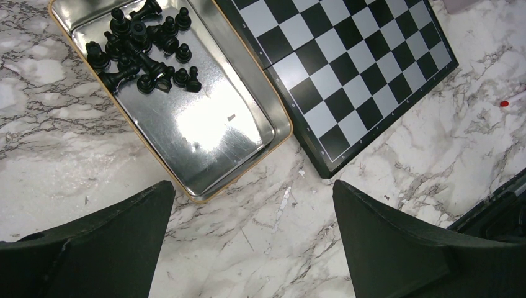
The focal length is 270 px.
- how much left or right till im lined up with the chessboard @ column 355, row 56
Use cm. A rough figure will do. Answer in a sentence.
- The left-right offset of the chessboard @ column 355, row 56 with respect to the end effector is 12 cm to the right.
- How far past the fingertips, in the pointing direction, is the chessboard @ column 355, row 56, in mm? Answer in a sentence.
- Only counting the approach direction, the chessboard @ column 355, row 56 is forward of the fingertip plane by 217 mm.
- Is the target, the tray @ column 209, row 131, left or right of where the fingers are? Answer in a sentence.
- In the photo, the tray @ column 209, row 131 is found to the left of the gripper.
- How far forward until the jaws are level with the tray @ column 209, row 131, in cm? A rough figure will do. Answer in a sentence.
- Projected onto the approach axis, the distance from the fingertips to the tray @ column 209, row 131 comes to 11 cm.
